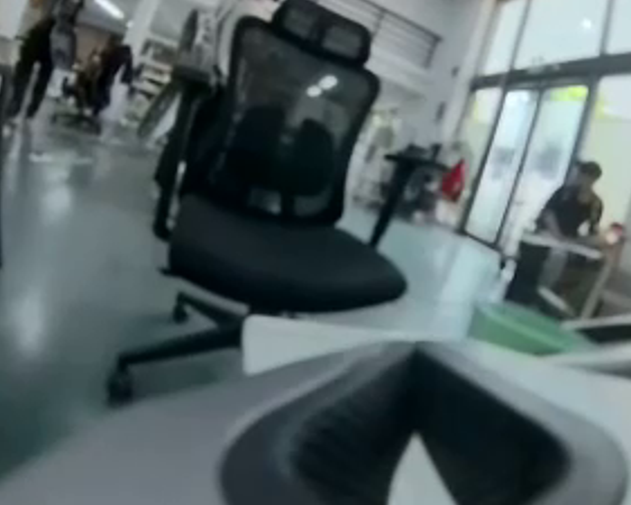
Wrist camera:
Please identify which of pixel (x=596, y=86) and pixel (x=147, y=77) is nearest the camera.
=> pixel (x=596, y=86)
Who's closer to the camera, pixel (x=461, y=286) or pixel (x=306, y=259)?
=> pixel (x=306, y=259)
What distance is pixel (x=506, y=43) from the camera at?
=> around 4.03 m
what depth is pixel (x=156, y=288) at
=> around 1.30 m
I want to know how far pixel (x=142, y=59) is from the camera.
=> around 4.54 m
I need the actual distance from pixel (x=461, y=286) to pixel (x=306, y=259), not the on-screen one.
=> around 2.14 m
